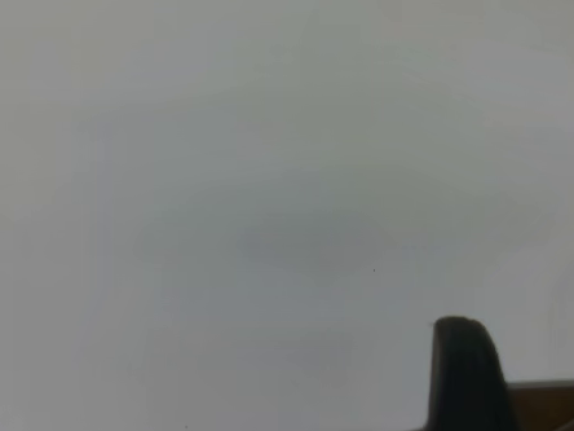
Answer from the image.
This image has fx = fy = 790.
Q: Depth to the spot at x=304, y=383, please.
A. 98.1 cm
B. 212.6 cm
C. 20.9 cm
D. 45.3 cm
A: D. 45.3 cm
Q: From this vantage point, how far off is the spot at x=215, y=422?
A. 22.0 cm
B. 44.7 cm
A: B. 44.7 cm
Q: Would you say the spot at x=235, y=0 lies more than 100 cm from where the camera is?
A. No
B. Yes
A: A. No
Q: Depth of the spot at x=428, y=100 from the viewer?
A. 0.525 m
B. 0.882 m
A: A. 0.525 m
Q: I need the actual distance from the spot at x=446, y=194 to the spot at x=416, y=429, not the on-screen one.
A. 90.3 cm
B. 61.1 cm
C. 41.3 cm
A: C. 41.3 cm
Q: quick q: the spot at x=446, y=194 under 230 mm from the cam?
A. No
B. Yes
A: A. No
